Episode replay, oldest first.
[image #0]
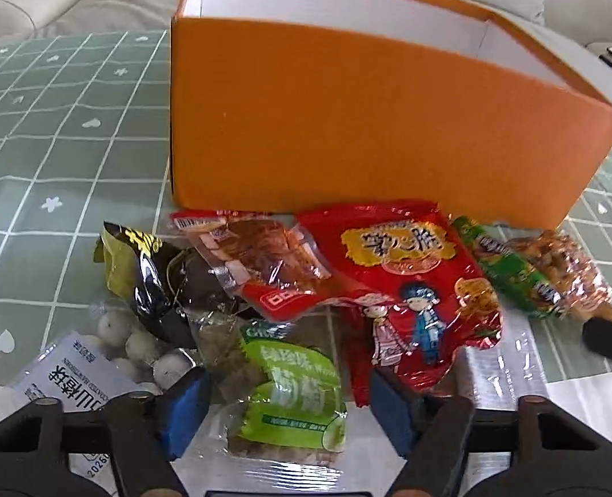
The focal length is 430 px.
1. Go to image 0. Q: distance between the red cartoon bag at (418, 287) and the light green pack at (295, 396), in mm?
The light green pack at (295, 396) lies at a distance from the red cartoon bag at (418, 287) of about 96 mm.
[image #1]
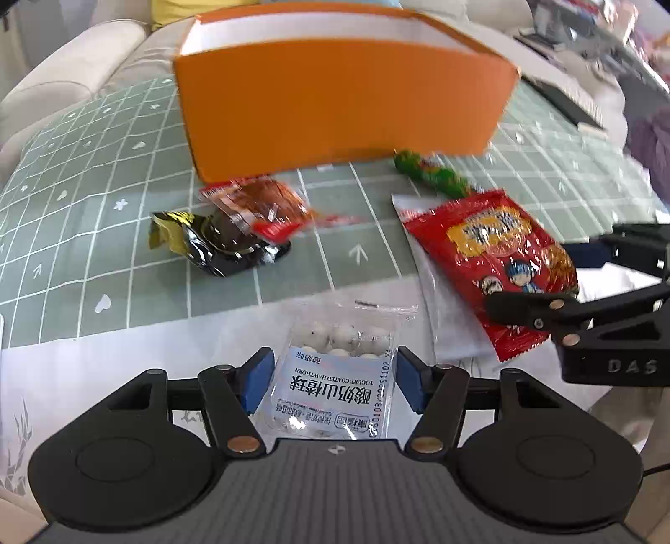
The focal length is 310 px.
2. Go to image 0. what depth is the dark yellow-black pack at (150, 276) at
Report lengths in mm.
The z-distance from the camera to the dark yellow-black pack at (150, 276) is 155 mm.
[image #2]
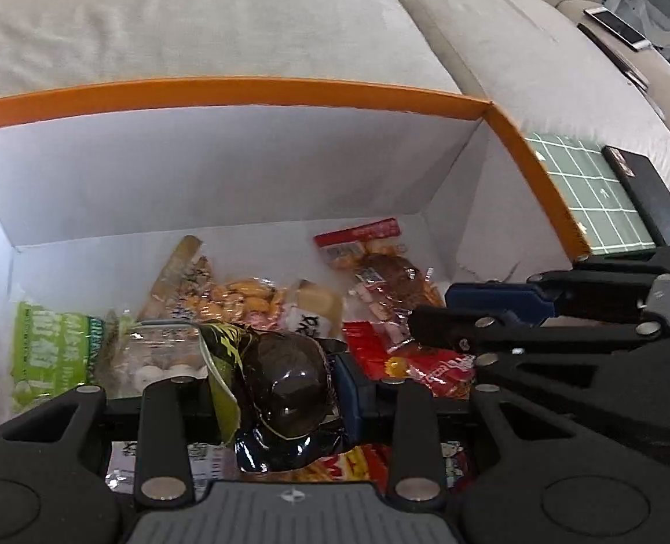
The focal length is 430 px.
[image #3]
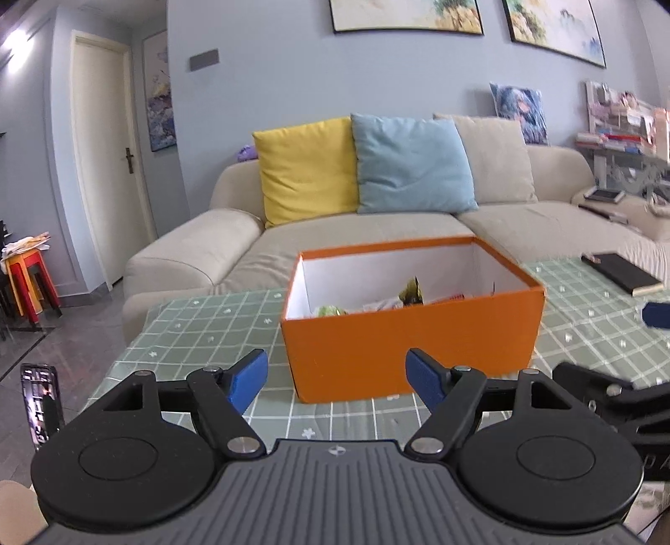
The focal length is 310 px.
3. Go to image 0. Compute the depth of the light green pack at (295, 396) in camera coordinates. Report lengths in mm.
The distance from the camera to the light green pack at (295, 396) is 126 mm.
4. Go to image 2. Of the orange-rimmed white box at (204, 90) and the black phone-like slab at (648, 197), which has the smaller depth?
Looking at the orange-rimmed white box at (204, 90) and the black phone-like slab at (648, 197), what sits nearer the lens is the orange-rimmed white box.
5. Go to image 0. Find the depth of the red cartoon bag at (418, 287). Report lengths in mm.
From where the picture was taken, the red cartoon bag at (418, 287) is about 199 mm away.
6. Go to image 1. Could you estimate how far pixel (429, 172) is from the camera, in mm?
Pixel (429, 172) sits 239 mm from the camera.
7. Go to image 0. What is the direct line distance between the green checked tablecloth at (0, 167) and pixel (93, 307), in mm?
The Euclidean distance from the green checked tablecloth at (0, 167) to pixel (93, 307) measures 153 mm.
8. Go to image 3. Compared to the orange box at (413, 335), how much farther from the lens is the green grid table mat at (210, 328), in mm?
The green grid table mat at (210, 328) is farther from the camera than the orange box at (413, 335) by 218 mm.
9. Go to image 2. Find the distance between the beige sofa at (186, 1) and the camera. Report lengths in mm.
The beige sofa at (186, 1) lies at roughly 393 mm from the camera.
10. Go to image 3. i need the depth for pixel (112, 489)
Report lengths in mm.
Pixel (112, 489) sits 37 mm from the camera.
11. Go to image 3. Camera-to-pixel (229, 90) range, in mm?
Relative to the camera, pixel (229, 90) sits at a depth of 1270 mm.
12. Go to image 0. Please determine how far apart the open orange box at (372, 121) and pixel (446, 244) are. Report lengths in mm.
distance from the open orange box at (372, 121) to pixel (446, 244) is roughly 76 mm
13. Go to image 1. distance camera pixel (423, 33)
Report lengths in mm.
The distance between the camera and pixel (423, 33) comes out to 307 mm.
